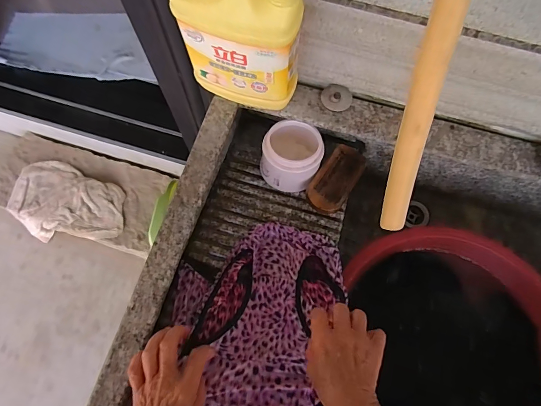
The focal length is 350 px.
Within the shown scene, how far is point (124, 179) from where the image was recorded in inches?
46.86

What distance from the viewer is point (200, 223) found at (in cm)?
55.2

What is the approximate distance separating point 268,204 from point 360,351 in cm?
26.9

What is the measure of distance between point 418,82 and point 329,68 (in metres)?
0.281

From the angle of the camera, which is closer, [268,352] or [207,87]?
[268,352]

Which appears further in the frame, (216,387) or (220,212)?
(220,212)

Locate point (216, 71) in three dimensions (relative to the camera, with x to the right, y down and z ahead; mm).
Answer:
(-71, -175, 470)

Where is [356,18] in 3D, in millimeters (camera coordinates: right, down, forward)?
(103, -220, 418)

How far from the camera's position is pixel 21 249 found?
4.022ft

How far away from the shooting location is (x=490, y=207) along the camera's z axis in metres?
0.691

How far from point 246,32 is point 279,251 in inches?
12.01

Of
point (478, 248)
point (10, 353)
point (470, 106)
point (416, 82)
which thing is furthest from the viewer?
point (10, 353)

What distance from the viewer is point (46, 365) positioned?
1.117m

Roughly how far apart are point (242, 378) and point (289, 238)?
20.3 centimetres

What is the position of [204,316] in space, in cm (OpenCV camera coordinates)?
(-8.9, 15.4, 47.9)

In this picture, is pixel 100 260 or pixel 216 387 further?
pixel 100 260

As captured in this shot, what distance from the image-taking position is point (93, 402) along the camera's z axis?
0.403 meters

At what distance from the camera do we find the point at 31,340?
1.129 m

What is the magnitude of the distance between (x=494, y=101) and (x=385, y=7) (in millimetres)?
201

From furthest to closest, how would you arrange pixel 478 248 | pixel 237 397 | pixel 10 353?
pixel 10 353, pixel 478 248, pixel 237 397

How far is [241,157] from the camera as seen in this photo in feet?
2.042

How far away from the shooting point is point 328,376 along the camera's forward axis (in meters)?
0.371

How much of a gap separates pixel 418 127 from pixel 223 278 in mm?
338
